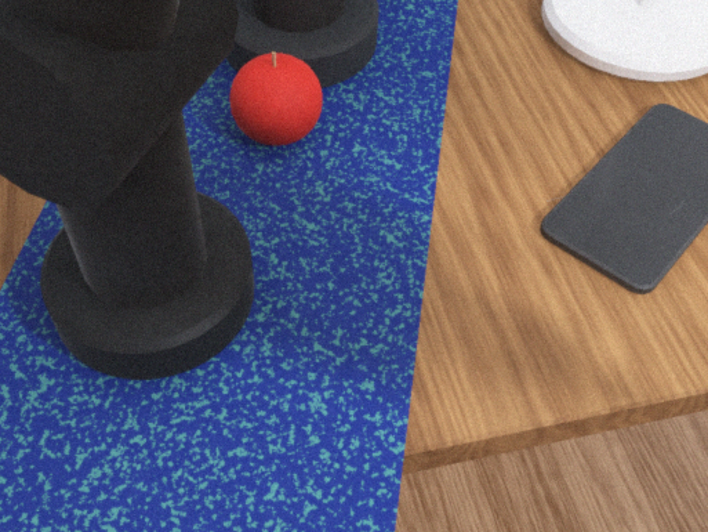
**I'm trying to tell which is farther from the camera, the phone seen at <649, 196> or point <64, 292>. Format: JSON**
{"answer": "phone seen at <649, 196>"}

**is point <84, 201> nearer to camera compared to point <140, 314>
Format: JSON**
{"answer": true}

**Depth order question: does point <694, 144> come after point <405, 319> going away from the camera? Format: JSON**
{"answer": true}

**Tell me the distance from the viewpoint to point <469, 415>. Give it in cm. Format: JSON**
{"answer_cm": 42.4}

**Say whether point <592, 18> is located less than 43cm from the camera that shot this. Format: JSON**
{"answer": false}

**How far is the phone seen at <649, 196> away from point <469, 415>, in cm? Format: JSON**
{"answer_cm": 19.3}

